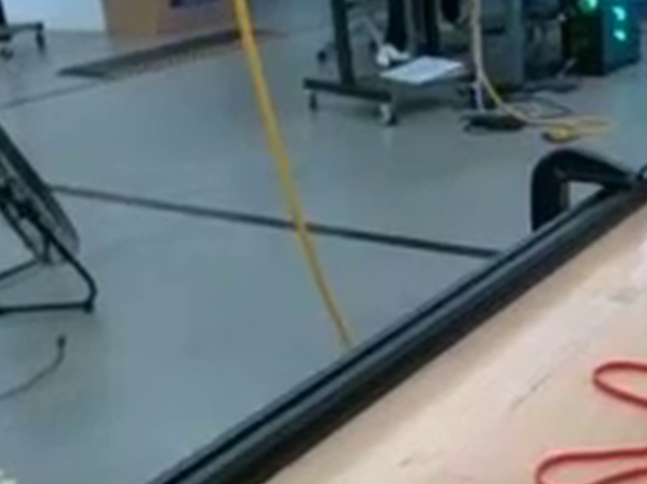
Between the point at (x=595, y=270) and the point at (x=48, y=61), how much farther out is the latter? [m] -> 5.73
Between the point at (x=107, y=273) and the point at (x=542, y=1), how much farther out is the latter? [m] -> 1.61
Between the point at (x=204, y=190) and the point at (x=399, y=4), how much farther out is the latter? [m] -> 0.97
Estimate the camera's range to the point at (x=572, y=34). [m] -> 5.12
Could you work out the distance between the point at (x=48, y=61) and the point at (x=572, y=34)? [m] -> 2.90
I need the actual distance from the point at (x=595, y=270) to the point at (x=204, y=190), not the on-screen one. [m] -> 3.67
